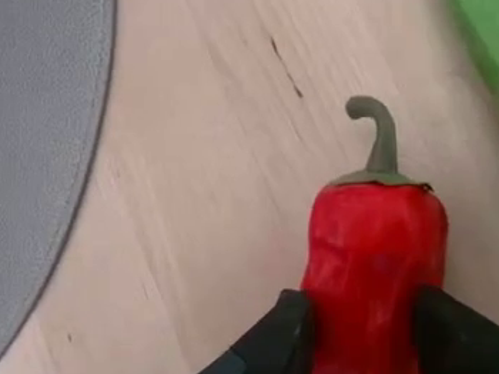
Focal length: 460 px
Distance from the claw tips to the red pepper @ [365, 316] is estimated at 15 millimeters.
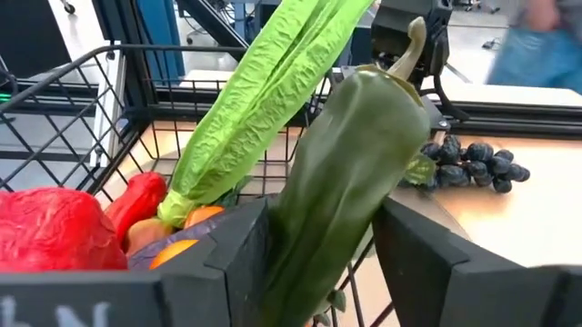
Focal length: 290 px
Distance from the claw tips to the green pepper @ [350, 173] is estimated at 26 millimeters.
